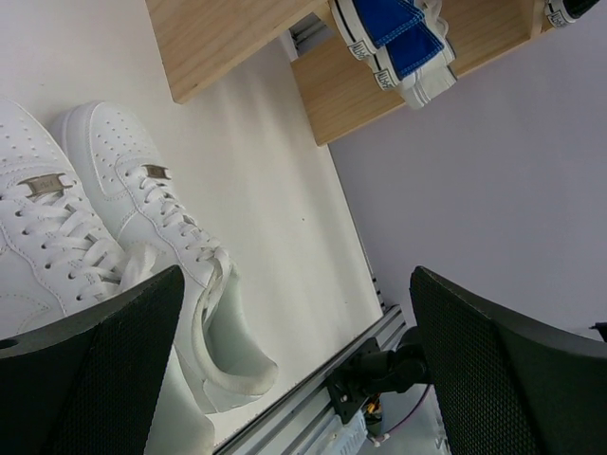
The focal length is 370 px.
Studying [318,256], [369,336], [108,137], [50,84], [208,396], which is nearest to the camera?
[208,396]

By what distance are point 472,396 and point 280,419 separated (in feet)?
1.258

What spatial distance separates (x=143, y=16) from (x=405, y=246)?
673 millimetres

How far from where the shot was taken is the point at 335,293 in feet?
2.126

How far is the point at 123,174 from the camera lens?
0.286 m

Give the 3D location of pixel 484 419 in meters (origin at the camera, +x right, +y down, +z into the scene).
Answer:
(0.045, 0.047, 0.091)

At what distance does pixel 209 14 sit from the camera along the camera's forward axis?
0.419 meters

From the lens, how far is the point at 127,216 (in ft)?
0.913

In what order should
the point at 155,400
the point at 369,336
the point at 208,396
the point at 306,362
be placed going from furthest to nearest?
the point at 369,336, the point at 306,362, the point at 208,396, the point at 155,400

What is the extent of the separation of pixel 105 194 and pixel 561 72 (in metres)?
0.817

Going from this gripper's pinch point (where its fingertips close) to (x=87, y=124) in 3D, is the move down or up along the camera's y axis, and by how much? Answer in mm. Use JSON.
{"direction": "up", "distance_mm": 102}

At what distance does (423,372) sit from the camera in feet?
1.714

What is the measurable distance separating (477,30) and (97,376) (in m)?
0.737

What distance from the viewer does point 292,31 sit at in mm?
919

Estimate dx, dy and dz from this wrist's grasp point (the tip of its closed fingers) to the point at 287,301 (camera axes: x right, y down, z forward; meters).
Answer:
(-0.020, 0.083, 0.371)

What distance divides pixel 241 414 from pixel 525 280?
25.53 inches

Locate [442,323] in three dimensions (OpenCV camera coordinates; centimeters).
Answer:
(4.3, 3.0, 11.7)

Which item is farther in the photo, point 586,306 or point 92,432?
point 586,306

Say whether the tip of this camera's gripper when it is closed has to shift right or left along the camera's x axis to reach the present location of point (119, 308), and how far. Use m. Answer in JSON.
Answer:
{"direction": "left", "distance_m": 0.046}

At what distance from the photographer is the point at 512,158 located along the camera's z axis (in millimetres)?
753

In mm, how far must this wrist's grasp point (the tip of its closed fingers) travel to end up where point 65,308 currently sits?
135

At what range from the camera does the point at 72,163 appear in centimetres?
28.6

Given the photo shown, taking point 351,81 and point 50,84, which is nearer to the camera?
point 50,84

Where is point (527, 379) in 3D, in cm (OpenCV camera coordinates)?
(4.5, 3.0, 7.4)

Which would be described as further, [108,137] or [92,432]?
[108,137]

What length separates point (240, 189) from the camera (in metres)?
0.513

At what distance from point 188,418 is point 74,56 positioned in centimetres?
34.8
